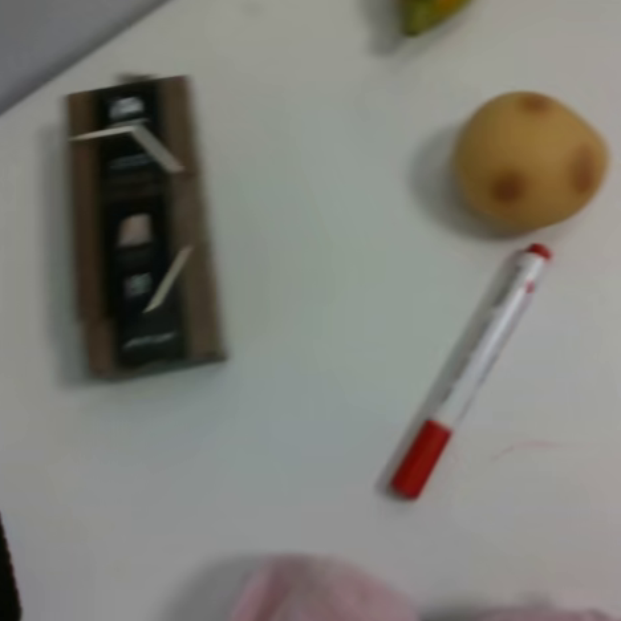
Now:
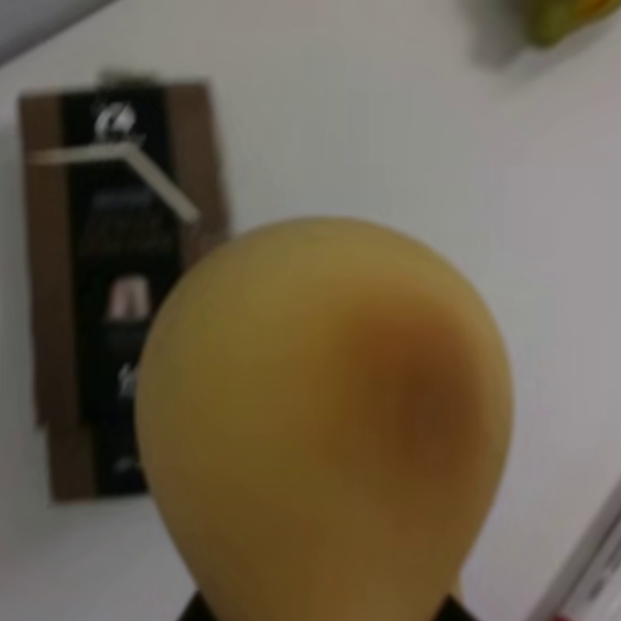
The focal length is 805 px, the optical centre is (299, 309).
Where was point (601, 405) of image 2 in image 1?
[445, 275]
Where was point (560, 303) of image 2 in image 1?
[412, 213]
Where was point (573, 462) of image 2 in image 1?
[430, 314]
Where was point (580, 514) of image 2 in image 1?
[437, 346]
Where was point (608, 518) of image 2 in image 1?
[455, 345]
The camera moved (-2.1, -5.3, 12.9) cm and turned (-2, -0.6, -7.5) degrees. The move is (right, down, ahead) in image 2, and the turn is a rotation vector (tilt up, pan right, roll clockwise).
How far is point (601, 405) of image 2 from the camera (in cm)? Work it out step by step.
In image 1: (445, 275)
Lens distortion: small
Without the rotation = (445, 275) rotated by (2, 0.6, 7.5) degrees = (459, 267)
Shift in x = 459 - 601 = -142 px
Pixels from centre = 459 - 299 = 160 px
Depth = (focal length * move right - pixels from centre * move ahead) / shift = (805 * (-2.1) - 160 * 12.9) / (-142) = (-1690.5 - 2064) / (-142) = -3754.5 / (-142) = 26.4 cm
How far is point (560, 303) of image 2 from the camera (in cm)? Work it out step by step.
In image 1: (412, 213)
Lens distortion: small
Without the rotation = (412, 213) rotated by (2, 0.6, 7.5) degrees = (435, 201)
Shift in x = 435 - 560 = -125 px
Pixels from centre = 435 - 299 = 136 px
Depth = (focal length * move right - pixels from centre * move ahead) / shift = (805 * (-2.1) - 136 * 12.9) / (-125) = (-1690.5 - 1754.4) / (-125) = -3444.9 / (-125) = 27.6 cm
